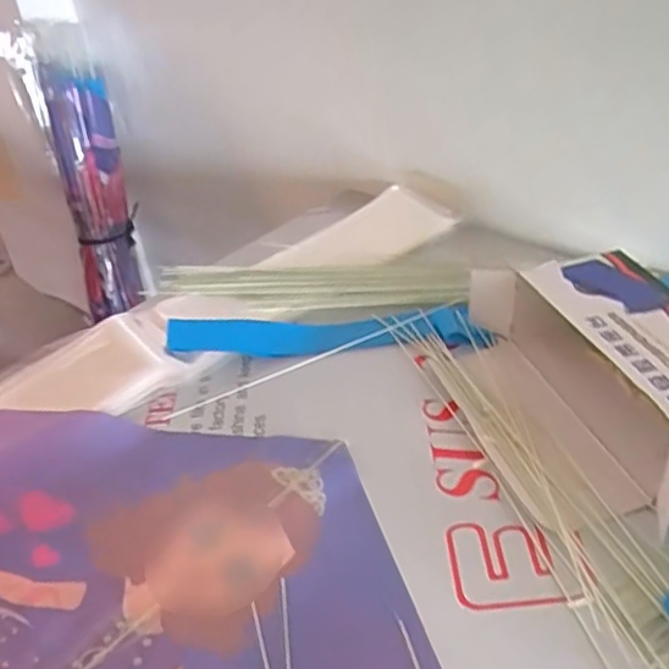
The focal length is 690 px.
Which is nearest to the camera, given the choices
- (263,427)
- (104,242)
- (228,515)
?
(228,515)

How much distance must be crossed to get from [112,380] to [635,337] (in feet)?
1.445

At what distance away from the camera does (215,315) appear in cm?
69.9

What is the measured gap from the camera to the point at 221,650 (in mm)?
434

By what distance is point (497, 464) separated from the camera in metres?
0.538

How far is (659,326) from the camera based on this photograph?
54.0 centimetres

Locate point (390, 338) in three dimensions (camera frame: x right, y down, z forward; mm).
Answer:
(54, 4, 671)

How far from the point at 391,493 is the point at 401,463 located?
32 mm

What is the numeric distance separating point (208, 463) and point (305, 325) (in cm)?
19.2

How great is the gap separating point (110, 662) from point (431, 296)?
44.5 centimetres

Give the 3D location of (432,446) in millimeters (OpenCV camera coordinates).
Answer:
(80, 91, 562)

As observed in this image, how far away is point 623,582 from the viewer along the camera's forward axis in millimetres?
448

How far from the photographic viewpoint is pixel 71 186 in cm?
117.4

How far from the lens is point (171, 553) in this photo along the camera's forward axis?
0.497m

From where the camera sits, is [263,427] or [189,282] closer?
[263,427]

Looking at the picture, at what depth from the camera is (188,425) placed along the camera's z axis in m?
0.602

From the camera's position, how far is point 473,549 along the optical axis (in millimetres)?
481

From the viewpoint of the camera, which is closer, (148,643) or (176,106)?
(148,643)

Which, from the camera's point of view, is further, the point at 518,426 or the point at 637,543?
the point at 518,426

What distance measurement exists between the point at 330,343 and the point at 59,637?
0.339m

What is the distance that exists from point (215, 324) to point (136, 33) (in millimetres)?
708

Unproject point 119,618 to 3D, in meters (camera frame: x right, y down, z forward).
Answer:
(-0.141, 0.186, 0.454)

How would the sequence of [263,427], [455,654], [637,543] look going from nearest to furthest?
1. [455,654]
2. [637,543]
3. [263,427]
